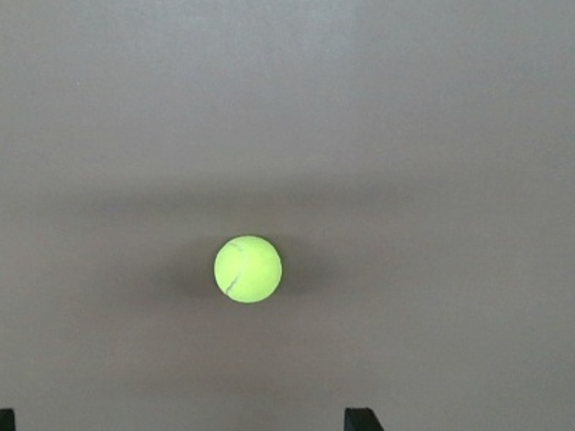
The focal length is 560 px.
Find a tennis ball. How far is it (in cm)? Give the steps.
Location: (249, 270)
Endpoints: (214, 269), (281, 269)
Span in the image = 281 - 214 = 67 px
True span ≈ 6.1 cm
Depth = focal length * true span / span in the image = 560 * 6.1 / 67 = 51.0 cm
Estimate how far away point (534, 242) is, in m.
0.564
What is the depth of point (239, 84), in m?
0.544
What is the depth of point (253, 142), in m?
0.556
